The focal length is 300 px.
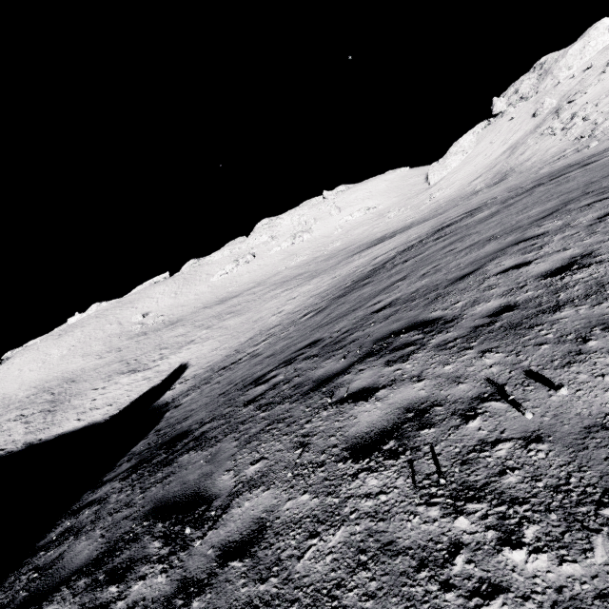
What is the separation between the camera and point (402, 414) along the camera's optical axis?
301 cm

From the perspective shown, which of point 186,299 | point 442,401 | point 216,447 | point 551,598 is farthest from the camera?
point 186,299

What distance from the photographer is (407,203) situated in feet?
207

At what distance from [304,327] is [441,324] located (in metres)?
9.88

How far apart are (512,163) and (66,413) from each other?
6473cm

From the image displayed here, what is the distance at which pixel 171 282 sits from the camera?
78938 millimetres

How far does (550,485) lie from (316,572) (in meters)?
1.47

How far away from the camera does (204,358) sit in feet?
99.0

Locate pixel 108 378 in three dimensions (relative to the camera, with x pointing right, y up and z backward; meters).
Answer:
(-24.24, -9.14, -37.75)

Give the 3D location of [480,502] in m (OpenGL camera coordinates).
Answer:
(1.05, -1.18, -1.81)

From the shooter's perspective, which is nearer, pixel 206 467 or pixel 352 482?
pixel 352 482

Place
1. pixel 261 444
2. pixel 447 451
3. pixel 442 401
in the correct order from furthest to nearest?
pixel 261 444, pixel 442 401, pixel 447 451

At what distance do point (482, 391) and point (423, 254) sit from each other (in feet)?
41.1

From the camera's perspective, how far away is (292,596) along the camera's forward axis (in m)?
1.83

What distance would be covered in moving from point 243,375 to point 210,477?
26.2ft

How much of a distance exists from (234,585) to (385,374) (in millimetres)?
2680

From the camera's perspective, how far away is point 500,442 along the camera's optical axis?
2145 millimetres

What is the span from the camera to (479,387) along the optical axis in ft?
9.27

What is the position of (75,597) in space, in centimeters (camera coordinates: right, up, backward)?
(-211, -270, -281)

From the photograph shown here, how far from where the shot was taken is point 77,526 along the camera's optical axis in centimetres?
481

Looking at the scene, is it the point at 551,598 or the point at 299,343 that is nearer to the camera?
the point at 551,598

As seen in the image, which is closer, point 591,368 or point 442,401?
point 591,368

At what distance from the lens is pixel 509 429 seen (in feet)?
7.25
